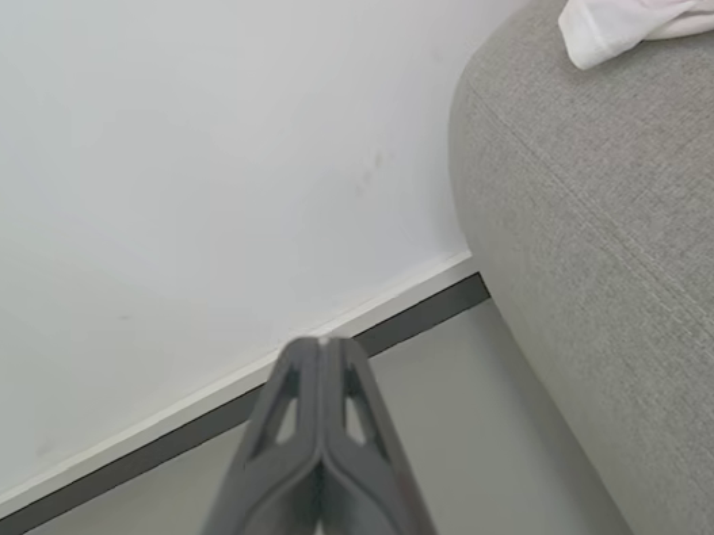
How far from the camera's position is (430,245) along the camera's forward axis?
2.306 feet

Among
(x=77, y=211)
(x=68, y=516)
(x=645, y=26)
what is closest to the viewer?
(x=645, y=26)

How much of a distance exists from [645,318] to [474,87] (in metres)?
0.222

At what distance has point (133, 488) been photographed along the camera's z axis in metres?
0.785

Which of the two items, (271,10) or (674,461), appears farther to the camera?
(271,10)

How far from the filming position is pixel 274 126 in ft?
1.969

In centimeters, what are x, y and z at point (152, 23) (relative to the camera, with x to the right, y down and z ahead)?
(-16.4, -19.5, 53.5)

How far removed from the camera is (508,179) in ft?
1.203

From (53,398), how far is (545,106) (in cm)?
61.1

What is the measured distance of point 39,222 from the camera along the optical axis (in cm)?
60.3

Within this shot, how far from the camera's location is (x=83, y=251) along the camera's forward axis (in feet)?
2.057

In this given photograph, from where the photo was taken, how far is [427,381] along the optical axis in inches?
27.73

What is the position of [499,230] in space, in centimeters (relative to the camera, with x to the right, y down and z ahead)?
(8.0, -2.0, 38.1)

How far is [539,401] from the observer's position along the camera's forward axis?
2.047 ft

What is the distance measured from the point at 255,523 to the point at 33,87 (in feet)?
1.856

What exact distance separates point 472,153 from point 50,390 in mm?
542

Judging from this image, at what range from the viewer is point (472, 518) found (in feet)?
1.857

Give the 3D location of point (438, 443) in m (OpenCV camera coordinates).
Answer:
(0.078, 0.173, 0.640)

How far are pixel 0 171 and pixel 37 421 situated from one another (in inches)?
12.08

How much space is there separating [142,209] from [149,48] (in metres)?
0.148

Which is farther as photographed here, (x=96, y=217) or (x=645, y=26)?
(x=96, y=217)

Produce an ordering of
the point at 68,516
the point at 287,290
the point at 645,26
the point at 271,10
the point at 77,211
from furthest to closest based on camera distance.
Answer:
the point at 68,516 → the point at 287,290 → the point at 77,211 → the point at 271,10 → the point at 645,26

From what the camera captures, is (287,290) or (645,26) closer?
(645,26)
